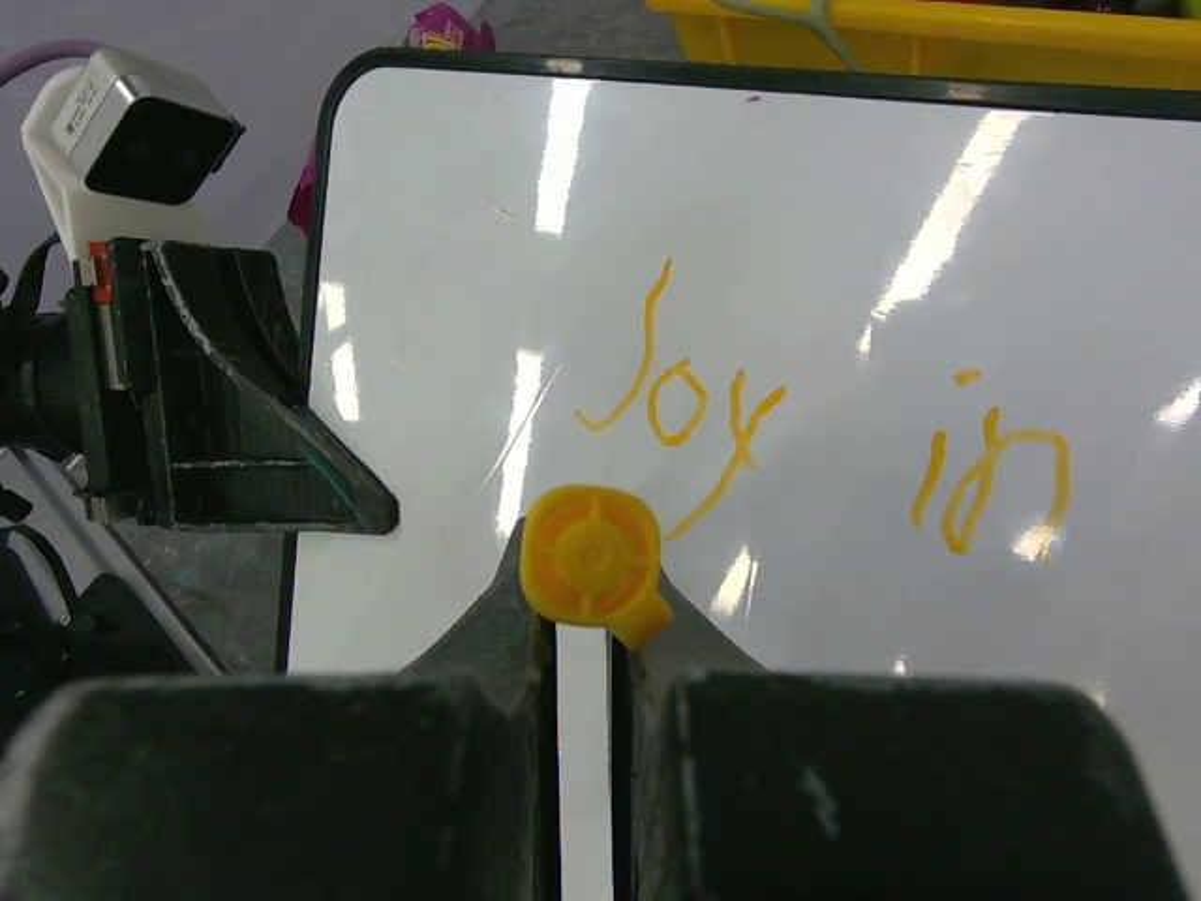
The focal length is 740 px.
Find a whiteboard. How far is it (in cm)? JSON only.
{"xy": [907, 267], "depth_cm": 17.8}
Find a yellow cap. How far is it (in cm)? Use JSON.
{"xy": [590, 543], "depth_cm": 7.9}
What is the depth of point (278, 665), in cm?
28.5
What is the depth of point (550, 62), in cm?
20.9
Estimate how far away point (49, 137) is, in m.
0.242
